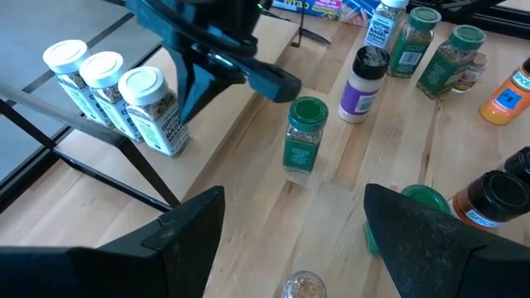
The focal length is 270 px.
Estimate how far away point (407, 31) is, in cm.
42.5
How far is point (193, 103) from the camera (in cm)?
26.9
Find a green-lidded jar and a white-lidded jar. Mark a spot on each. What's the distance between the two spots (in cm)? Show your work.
Green-lidded jar: at (308, 110), depth ~ 30.0 cm
White-lidded jar: at (65, 55), depth ~ 28.8 cm
Difference across the image ~ 27.2 cm
Depth difference = 30.0 - 28.8 = 1.2 cm
Distance = sqrt(difference across the image**2 + depth difference**2) = sqrt(27.2**2 + 1.2**2) = 27.2 cm
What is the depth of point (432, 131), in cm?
41.9
